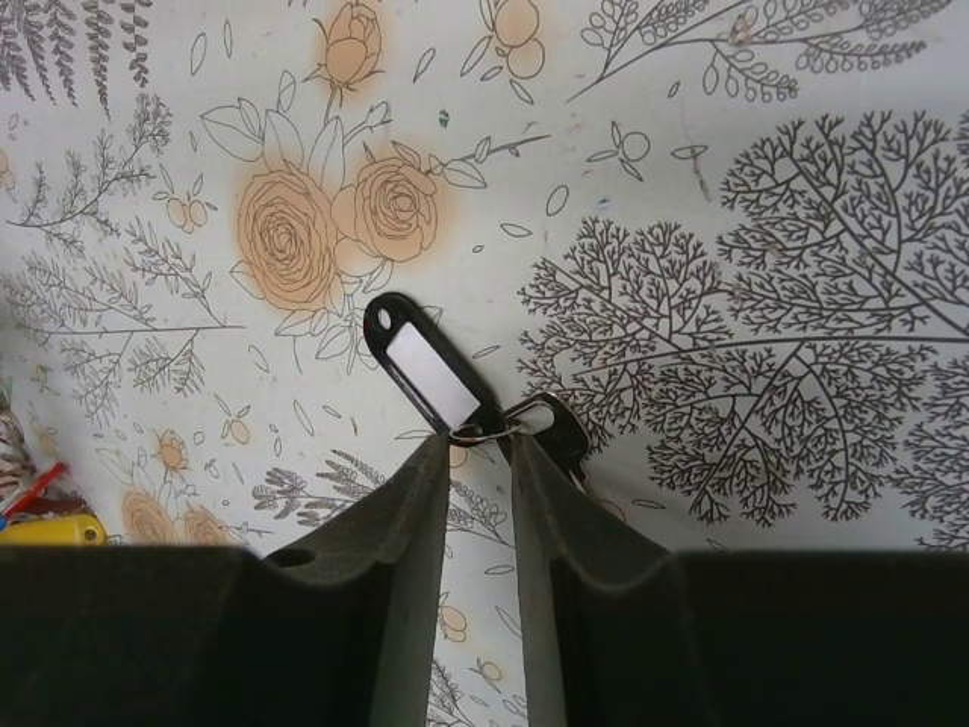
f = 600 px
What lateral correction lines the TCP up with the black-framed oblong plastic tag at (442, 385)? left 10 millimeters
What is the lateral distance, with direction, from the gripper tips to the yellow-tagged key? left 195 millimeters
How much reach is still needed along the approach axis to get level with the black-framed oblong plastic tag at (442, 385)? ~18 millimeters
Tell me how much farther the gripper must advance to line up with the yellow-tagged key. ~41 millimeters
